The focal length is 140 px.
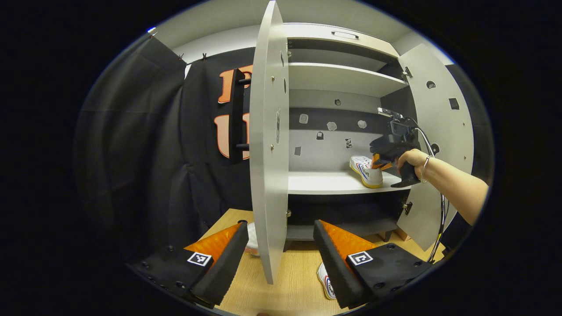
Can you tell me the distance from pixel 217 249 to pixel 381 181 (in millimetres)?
496

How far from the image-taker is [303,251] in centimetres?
46.8

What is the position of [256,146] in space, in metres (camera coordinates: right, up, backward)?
(-0.023, 0.014, -0.134)

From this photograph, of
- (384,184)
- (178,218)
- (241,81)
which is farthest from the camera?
(178,218)

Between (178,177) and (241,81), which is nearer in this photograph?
(241,81)

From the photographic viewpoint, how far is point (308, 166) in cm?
69.6

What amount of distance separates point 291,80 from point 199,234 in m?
1.29

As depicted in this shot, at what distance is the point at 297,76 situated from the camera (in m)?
0.45

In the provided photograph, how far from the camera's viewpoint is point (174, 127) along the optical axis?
28.22 inches

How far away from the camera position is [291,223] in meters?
0.51

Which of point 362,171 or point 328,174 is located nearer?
point 362,171

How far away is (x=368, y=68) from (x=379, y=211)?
84.1 centimetres

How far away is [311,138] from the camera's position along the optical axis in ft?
2.17

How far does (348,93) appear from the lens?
58.0 cm

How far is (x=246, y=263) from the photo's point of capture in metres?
0.39

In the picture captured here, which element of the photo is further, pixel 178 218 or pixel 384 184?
pixel 178 218

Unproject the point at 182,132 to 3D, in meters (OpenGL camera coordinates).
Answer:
(-0.674, 0.212, -0.778)

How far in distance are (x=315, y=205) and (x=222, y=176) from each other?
2.147 ft

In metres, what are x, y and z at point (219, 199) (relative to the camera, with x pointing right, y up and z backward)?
(-0.469, -0.350, -0.973)

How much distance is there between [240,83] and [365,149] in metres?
0.70

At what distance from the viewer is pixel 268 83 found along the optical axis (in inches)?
5.43

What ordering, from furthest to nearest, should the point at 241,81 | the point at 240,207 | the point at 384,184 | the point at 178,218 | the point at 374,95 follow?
the point at 240,207, the point at 178,218, the point at 374,95, the point at 384,184, the point at 241,81

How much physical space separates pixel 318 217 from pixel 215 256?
55.5cm
